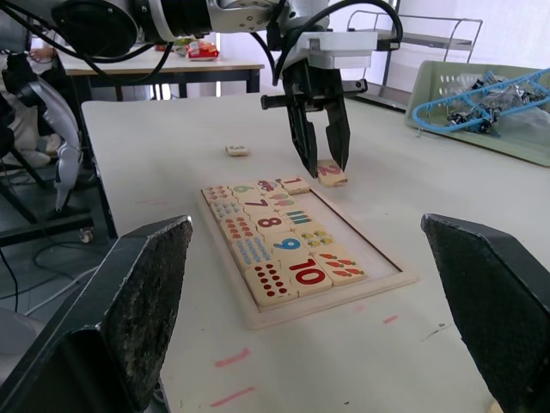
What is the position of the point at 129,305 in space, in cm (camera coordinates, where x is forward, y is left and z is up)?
(6.3, 2.7, -1.9)

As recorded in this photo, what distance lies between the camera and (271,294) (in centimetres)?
22.2

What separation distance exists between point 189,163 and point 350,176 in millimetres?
206

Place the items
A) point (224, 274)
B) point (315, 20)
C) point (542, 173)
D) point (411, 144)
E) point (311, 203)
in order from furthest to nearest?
point (411, 144) > point (542, 173) > point (311, 203) > point (315, 20) > point (224, 274)

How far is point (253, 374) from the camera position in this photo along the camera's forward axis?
177 millimetres

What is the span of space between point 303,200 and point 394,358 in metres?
0.188

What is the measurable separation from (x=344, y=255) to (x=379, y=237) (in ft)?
0.168

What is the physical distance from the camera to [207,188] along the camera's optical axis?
0.360m

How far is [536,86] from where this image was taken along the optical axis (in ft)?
1.931

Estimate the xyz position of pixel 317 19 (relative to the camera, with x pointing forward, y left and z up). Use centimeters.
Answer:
(29.8, -3.8, 16.7)

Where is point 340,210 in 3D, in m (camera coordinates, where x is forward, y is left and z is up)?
(0.334, -0.065, -0.004)

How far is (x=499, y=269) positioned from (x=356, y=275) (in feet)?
0.583

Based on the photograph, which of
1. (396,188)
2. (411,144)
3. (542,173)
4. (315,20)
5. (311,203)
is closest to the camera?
(315,20)

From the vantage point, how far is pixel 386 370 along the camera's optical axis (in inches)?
7.10

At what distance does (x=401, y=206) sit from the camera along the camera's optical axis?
34.6cm

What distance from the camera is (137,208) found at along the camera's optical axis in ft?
1.082

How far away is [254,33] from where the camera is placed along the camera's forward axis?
1.184 ft

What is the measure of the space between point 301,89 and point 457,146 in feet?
1.038

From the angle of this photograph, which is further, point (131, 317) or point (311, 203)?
point (311, 203)

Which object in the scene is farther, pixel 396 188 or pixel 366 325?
pixel 396 188

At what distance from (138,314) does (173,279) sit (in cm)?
2.1

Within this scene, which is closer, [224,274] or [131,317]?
[131,317]

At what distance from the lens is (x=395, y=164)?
444 mm
